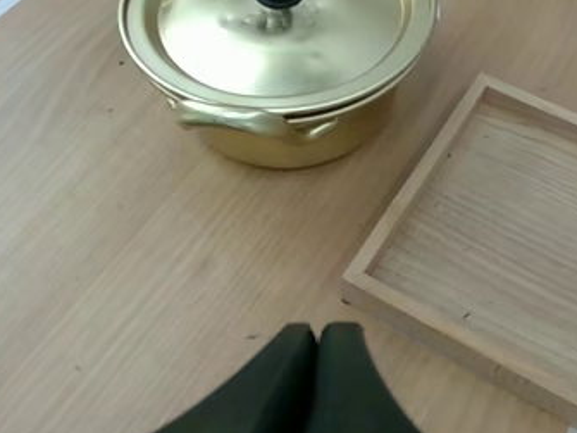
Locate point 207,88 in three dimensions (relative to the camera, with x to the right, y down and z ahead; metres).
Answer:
(-0.038, -0.061, 0.326)

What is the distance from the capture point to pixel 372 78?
12.77 inches

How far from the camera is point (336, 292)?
350 mm

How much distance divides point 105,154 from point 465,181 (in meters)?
0.210

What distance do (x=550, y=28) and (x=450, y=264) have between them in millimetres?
206

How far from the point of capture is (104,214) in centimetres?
38.7

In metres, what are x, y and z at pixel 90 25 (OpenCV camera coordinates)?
(-0.132, -0.130, 0.469)

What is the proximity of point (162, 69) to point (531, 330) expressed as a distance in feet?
0.730

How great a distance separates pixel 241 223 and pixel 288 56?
0.096 meters

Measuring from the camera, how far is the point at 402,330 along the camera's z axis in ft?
1.092

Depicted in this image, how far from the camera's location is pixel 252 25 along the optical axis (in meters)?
0.348

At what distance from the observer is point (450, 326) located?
1.014ft

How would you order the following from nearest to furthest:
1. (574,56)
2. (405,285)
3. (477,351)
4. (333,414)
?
(333,414)
(477,351)
(405,285)
(574,56)

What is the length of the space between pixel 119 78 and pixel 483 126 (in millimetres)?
231

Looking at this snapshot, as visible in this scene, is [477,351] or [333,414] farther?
[477,351]

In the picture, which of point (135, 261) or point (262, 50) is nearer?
point (262, 50)

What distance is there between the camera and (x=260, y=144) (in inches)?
14.03

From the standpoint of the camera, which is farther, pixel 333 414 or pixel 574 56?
pixel 574 56

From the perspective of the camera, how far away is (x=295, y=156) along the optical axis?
368 millimetres

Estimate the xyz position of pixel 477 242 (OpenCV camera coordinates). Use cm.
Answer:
(10.1, 1.4, 34.7)

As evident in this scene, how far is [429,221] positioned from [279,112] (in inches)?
4.06

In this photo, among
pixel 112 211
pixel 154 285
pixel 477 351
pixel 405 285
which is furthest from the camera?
pixel 112 211

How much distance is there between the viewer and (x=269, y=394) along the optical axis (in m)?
0.089
